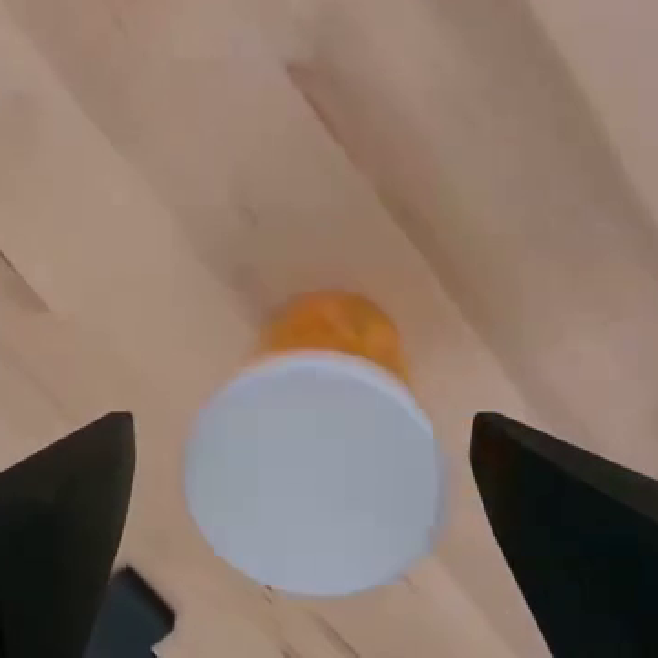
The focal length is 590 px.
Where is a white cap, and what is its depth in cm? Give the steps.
Position in the image: (313, 454)
Edge pixels: (185, 473), (443, 473)
Size in the image = 443 - 185 = 258 px
True size ≈ 4.3 cm
Depth = focal length * true size / size in the image = 590 * 4.3 / 258 = 9.8 cm
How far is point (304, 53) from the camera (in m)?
0.140
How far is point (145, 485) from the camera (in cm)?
18.3
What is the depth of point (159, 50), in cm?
14.6
